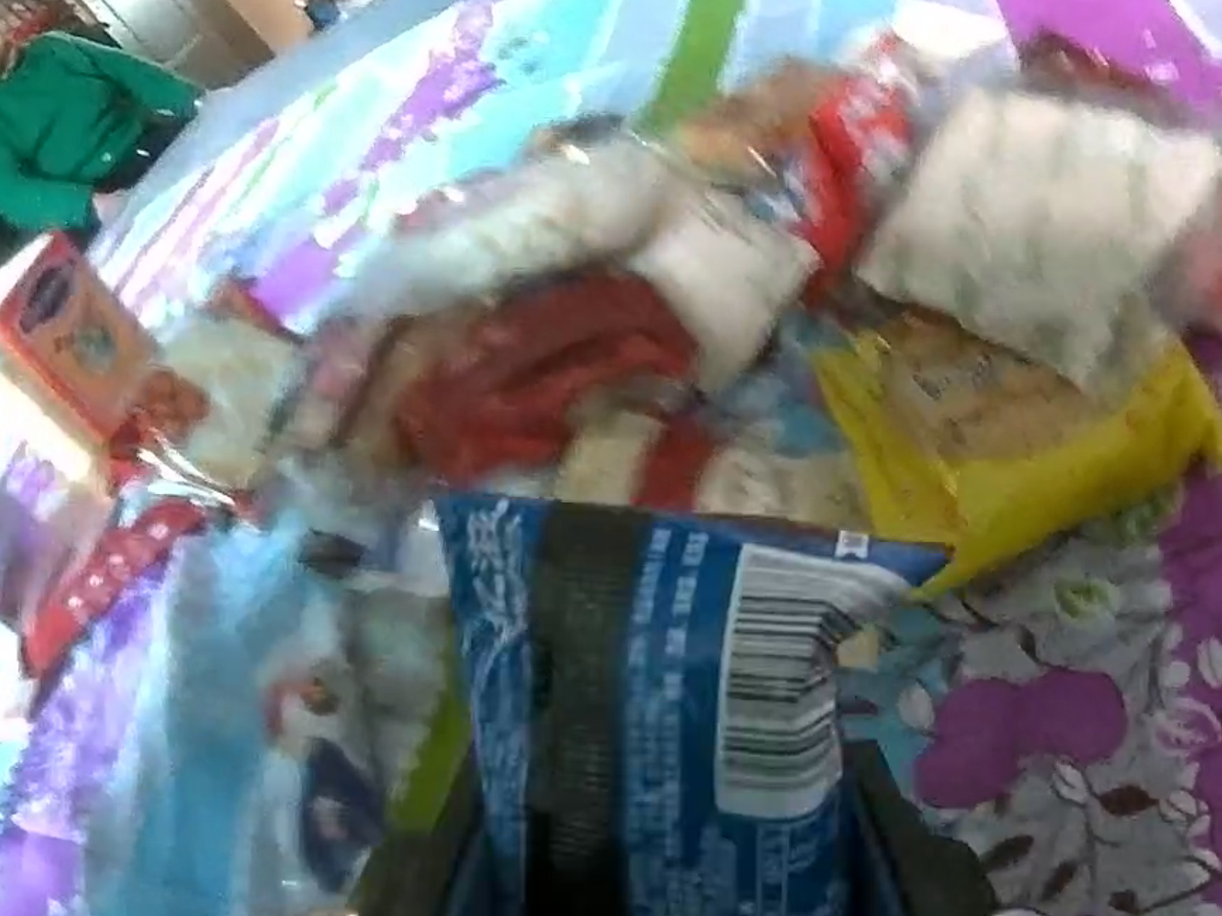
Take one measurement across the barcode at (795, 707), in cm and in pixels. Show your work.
True size ≈ 3.0 cm
Edge pixels: (774, 819), (824, 560)
Size in the image = √((824 - 774)² + (819 - 560)²) = 264 px
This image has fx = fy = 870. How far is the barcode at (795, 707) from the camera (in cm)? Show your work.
Distance from the camera = focal length · true size / size in the image = 870 · 3.0 / 264 = 9.9 cm
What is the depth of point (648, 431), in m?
0.217
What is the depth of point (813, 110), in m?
0.240
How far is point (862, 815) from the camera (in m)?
0.100
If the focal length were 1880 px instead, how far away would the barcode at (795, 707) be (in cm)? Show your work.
Distance from the camera = focal length · true size / size in the image = 1880 · 3.0 / 264 = 21.4 cm
